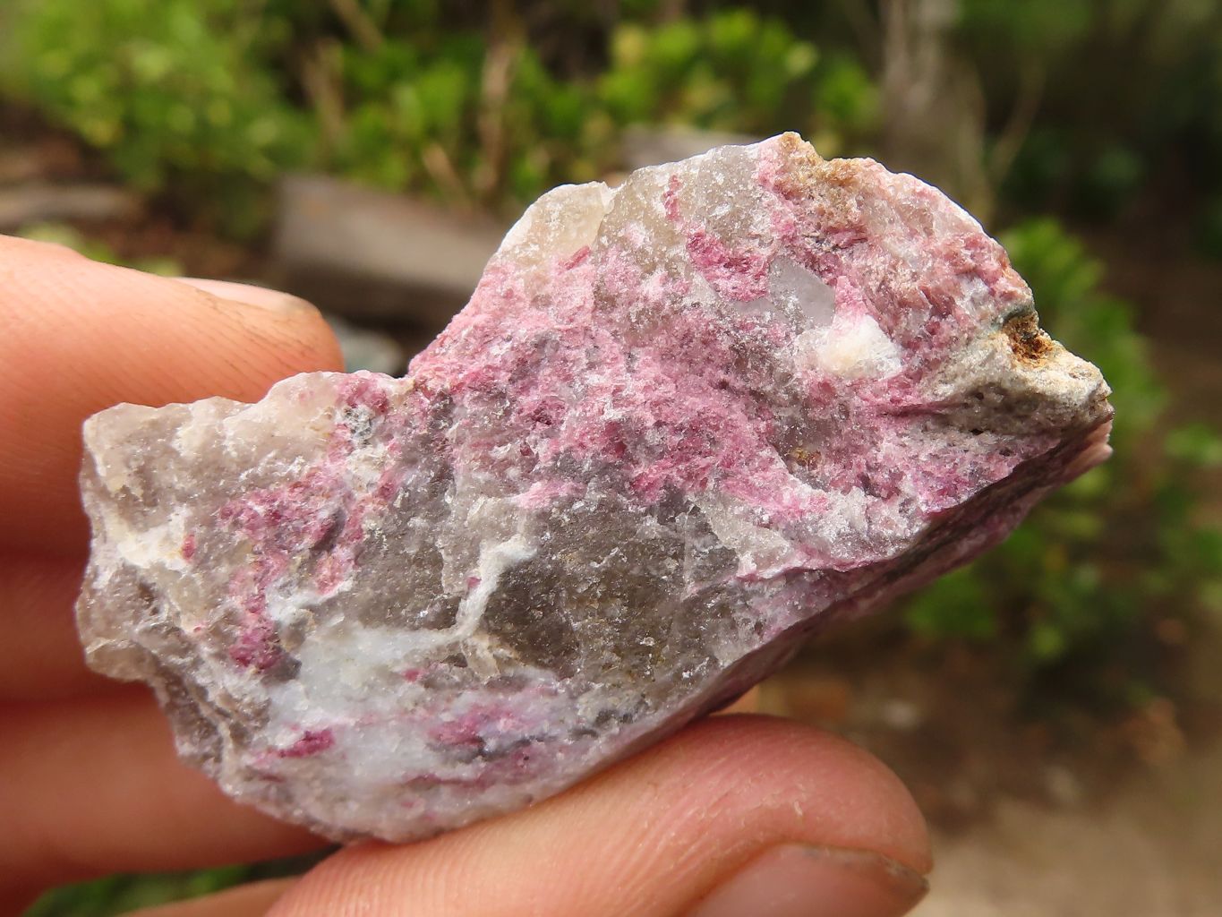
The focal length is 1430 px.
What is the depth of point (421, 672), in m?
0.076
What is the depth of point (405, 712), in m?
0.077
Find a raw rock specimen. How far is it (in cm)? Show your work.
Location: (576, 494)
Edge pixels: (100, 670), (1031, 304)
Size in the image = √((1031 - 100)² + (670 - 304)²) = 1000 px
Physical size ≈ 5.2 cm
Distance = focal length · physical size / size in the image = 1430 · 5.2 / 1000 = 7.4 cm
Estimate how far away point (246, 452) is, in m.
0.075
